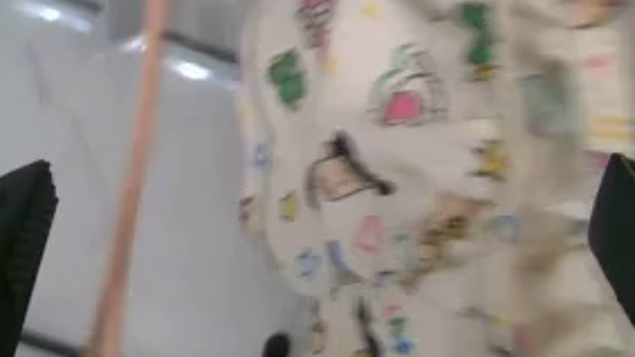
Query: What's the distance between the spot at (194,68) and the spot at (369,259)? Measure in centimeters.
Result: 106.0 cm
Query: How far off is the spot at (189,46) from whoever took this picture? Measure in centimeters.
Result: 135.7 cm
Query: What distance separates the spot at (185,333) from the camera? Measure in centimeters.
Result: 113.9 cm
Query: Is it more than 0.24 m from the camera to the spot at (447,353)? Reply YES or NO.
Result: YES
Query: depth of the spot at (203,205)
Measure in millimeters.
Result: 1245 mm
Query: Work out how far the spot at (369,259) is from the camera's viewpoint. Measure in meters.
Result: 0.356 m
